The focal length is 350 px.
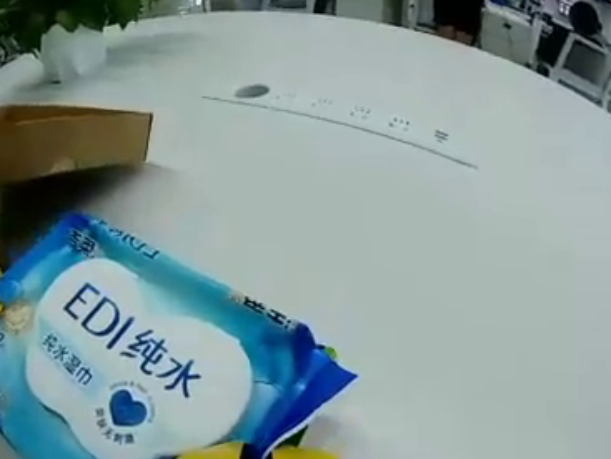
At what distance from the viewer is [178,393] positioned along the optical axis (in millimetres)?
112

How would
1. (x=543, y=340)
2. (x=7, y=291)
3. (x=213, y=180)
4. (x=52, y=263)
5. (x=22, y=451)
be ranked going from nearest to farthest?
(x=22, y=451)
(x=7, y=291)
(x=52, y=263)
(x=543, y=340)
(x=213, y=180)

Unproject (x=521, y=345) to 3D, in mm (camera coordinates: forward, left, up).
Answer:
(166, -127, -59)

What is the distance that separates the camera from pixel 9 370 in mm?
107

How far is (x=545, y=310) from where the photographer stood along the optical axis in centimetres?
18.3

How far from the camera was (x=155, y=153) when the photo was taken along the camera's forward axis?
0.962 feet

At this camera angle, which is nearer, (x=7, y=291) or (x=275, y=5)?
(x=7, y=291)

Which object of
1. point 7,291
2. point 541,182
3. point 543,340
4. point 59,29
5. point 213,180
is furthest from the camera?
point 59,29

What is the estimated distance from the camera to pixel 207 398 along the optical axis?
116 mm

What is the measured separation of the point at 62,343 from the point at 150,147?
9.01 inches

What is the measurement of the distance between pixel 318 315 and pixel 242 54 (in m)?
0.49

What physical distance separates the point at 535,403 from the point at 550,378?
21mm

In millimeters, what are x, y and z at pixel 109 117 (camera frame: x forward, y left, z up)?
(207, 131, 84)

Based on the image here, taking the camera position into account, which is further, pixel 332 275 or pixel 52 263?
pixel 332 275

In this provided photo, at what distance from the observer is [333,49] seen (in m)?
0.54

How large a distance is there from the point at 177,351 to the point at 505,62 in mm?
854

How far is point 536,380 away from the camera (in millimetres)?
150

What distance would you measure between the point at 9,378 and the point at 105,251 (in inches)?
3.19

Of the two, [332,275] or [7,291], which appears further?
[332,275]

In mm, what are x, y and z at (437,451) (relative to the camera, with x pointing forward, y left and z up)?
(127, -63, -95)

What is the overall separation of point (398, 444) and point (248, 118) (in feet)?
1.00

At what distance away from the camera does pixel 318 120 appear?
13.08 inches

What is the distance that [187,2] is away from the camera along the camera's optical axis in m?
4.44
